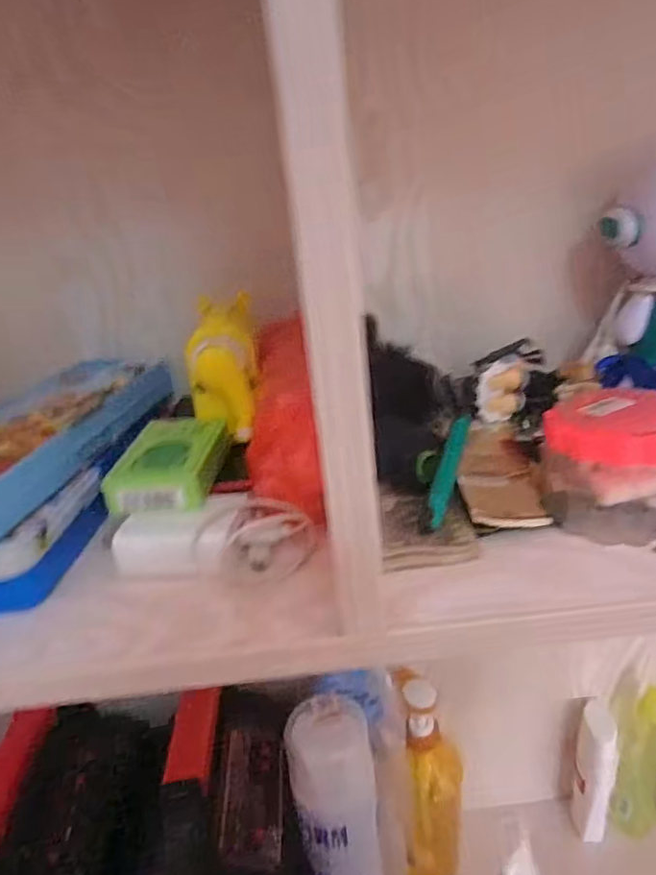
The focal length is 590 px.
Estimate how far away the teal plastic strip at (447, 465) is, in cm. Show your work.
Opposite edges: (464, 414), (431, 529)
Real size ≈ 6.7 cm
Size in pixels = √((464 − 431)² + (529 − 414)²) = 120 px
Distance = focal length × real size / size in pixels = 590 × 6.7 / 120 = 32.9 cm
